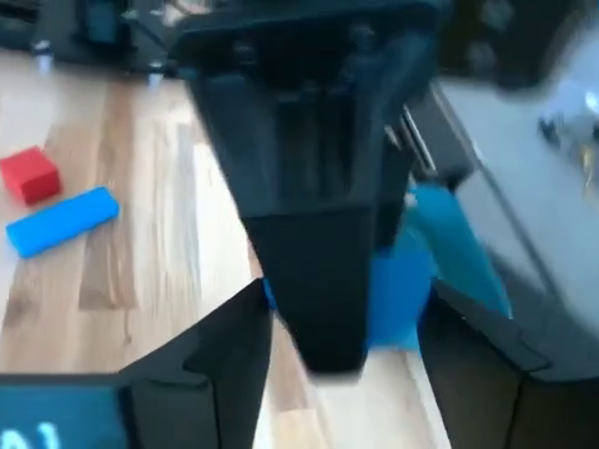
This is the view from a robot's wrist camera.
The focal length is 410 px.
Which is closer to where the photo was taken from, the spot at pixel <174, 278> or the block at <401, 299>? Answer in a sentence.
That's the block at <401, 299>.

Work out how far the spot at pixel <157, 419> is from the camera's viewpoint. Tell me briefly.
Close to 4.1 cm.

Please identify which of the spot at pixel <459, 207> and the spot at pixel <268, 308> is nearest the camera. Answer in a sentence.
The spot at pixel <268, 308> is the nearer one.

Which is further off, the spot at pixel <160, 180> or the spot at pixel <214, 77>? Answer in a sentence.
I'd go with the spot at pixel <160, 180>.

From where this photo was taken, how far away is the spot at pixel <432, 329>? Tell me briefly.
Around 9.0 cm.

The block at <401, 299> to the spot at pixel <459, 207>, how far? Tell me briefly.
Straight line: 34.6 cm.

